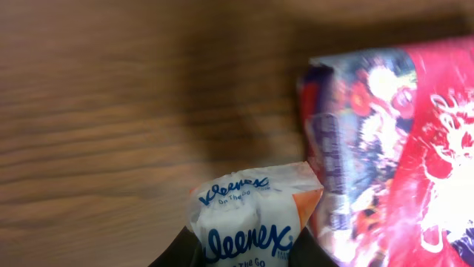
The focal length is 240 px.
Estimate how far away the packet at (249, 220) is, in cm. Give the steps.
Actual size ≈ 3.6 cm
Opposite edges: (192, 228), (312, 212)
Size in the image = √((312 - 192)² + (228 - 212)²) = 121 px
Depth = focal length · actual size / size in the image = 240 · 3.6 / 121 = 7.1 cm
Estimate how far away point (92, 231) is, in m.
0.175
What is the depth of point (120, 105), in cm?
16.9
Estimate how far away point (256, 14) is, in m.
0.165
